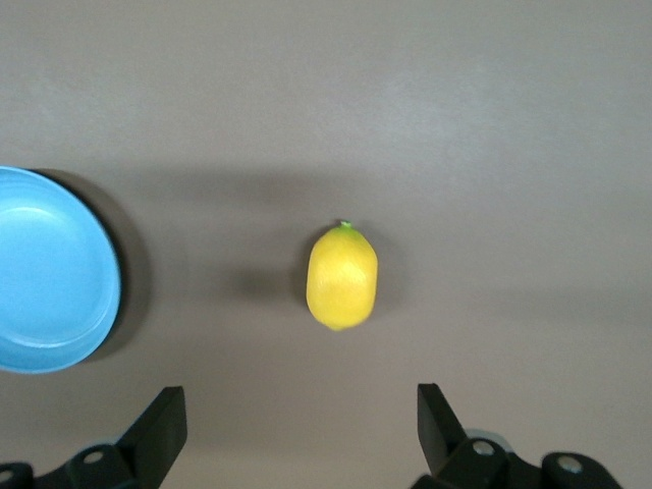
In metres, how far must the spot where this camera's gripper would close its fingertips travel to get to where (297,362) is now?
0.233

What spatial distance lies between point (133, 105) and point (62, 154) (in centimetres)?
8.3

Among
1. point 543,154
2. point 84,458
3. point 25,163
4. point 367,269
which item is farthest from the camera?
point 25,163

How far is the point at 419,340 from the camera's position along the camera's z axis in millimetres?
378

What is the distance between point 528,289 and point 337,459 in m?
0.258

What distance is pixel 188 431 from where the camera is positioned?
0.413m

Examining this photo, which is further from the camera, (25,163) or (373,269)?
(25,163)

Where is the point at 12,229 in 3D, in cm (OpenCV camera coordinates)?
(-29.6, -1.5, 36.6)

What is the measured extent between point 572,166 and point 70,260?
461 millimetres

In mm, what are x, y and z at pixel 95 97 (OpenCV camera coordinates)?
(-206, -132, 345)

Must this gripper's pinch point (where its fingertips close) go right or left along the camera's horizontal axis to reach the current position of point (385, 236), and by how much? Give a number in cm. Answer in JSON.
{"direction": "right", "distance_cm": 6.3}

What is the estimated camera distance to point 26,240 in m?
0.368

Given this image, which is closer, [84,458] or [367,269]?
[84,458]

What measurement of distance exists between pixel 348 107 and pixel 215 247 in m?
0.175

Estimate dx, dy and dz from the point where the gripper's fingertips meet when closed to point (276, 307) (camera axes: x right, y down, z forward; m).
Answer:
(-0.039, -0.001, 0.215)

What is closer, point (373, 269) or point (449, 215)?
point (373, 269)

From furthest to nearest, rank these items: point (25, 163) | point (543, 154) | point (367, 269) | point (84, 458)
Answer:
point (25, 163), point (543, 154), point (367, 269), point (84, 458)

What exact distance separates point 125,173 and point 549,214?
0.383m

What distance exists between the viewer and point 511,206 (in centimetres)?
34.6

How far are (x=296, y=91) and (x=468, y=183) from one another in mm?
168

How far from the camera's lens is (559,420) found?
387 millimetres

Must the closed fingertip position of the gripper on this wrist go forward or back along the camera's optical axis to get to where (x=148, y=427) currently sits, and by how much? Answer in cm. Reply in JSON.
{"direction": "back", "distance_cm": 4.6}

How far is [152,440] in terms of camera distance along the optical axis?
0.120 metres

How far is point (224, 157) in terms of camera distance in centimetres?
35.1

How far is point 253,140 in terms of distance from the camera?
0.346 m

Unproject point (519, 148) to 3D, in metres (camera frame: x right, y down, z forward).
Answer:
(0.163, -0.084, 0.335)

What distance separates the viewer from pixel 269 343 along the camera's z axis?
38.7cm
